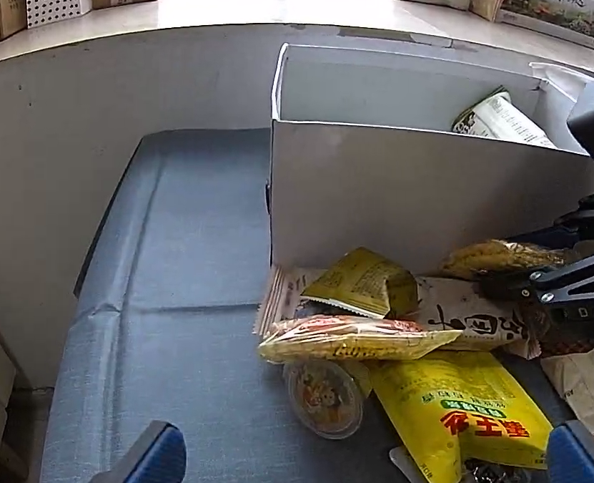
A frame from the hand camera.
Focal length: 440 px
distance camera to the surface at x=543, y=184 ... 26.6 centimeters.
the surface at x=103, y=269 or the surface at x=479, y=353 farther away ... The surface at x=103, y=269.
the surface at x=194, y=230 depth (from camera) ... 36.1 centimeters.
larger camera distance the surface at x=296, y=132 or the surface at x=409, y=119 ... The surface at x=409, y=119.
the surface at x=494, y=344 distance to camera ... 24.5 centimeters.
d(the surface at x=479, y=353, the surface at x=194, y=230) ... 24.1 centimeters.
